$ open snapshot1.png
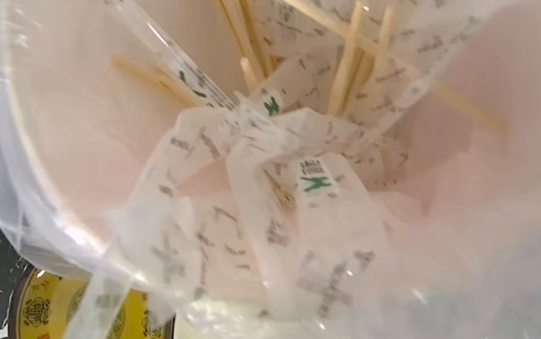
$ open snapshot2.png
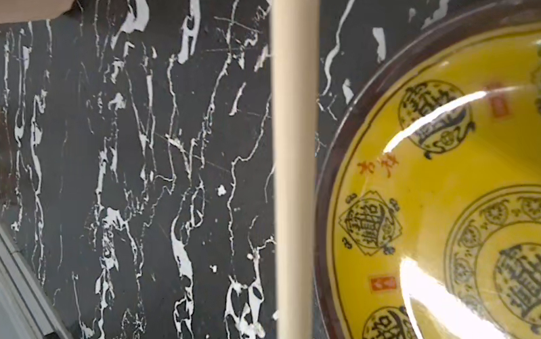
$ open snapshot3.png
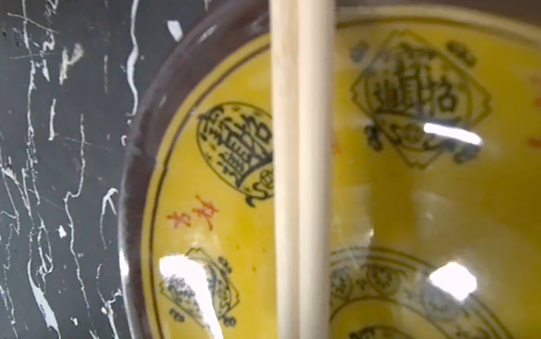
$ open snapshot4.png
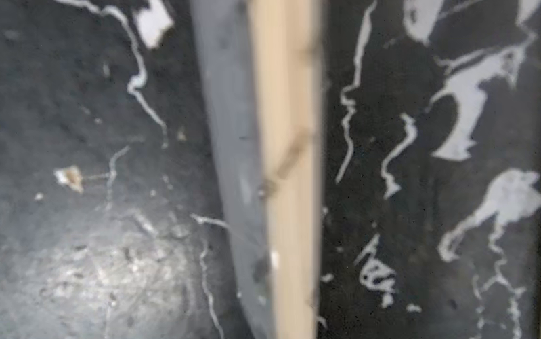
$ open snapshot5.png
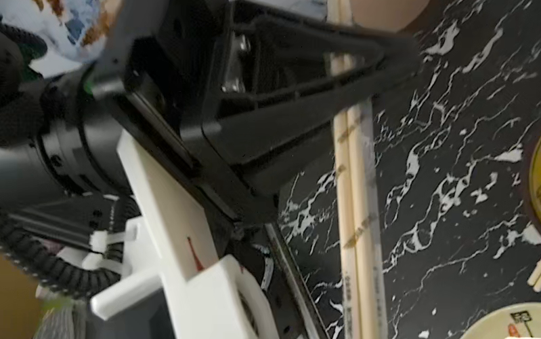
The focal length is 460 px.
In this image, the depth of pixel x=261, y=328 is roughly 14 centimetres.
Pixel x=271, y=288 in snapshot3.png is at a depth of 11 centimetres.
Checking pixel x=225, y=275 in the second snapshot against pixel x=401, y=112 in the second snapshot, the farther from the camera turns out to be pixel x=225, y=275 in the second snapshot.
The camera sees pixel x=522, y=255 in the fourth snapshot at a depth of 8 centimetres.
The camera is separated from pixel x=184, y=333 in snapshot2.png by 28 centimetres.
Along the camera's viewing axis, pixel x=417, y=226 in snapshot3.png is 8 centimetres out.
